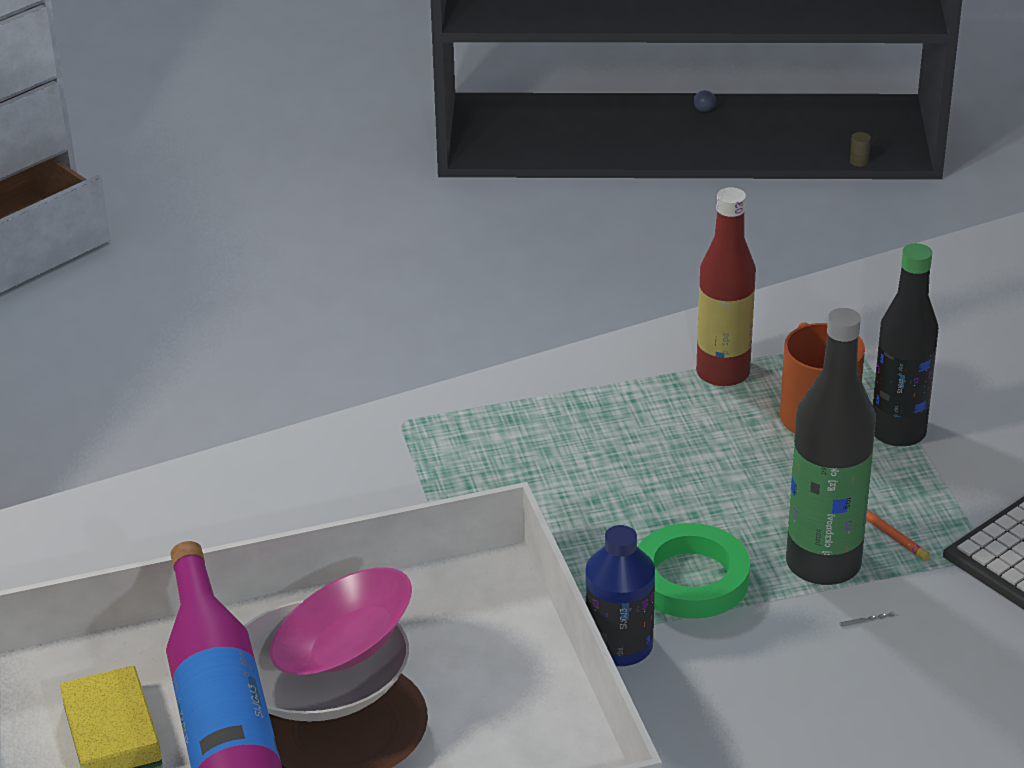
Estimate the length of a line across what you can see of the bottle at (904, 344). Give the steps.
Actual size ~ 5.9 cm
Edge pixels: (879, 341), (936, 348)
Size in pixels = sqrt((936 - 879)**2 + (348 - 341)**2) = 57 px
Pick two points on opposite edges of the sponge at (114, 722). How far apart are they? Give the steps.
Actual size ~ 7.2 cm
Edge pixels: (72, 734), (149, 713)
Size in pixels = sqrt((149 - 72)**2 + (734 - 713)**2) = 80 px
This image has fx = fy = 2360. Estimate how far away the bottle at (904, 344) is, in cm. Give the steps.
Distance = focal length * actual size / size in pixels = 2360 * 5.9 / 57 = 244.3 cm
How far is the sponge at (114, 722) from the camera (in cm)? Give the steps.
Distance = focal length * actual size / size in pixels = 2360 * 7.2 / 80 = 212.4 cm
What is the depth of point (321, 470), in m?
2.499
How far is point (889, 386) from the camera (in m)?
2.473
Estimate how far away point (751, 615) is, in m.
2.311
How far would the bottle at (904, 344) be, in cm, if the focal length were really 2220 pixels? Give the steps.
Distance = focal length * actual size / size in pixels = 2220 * 5.9 / 57 = 229.8 cm
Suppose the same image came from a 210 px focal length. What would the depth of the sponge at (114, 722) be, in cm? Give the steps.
Distance = focal length * actual size / size in pixels = 210 * 7.2 / 80 = 18.9 cm
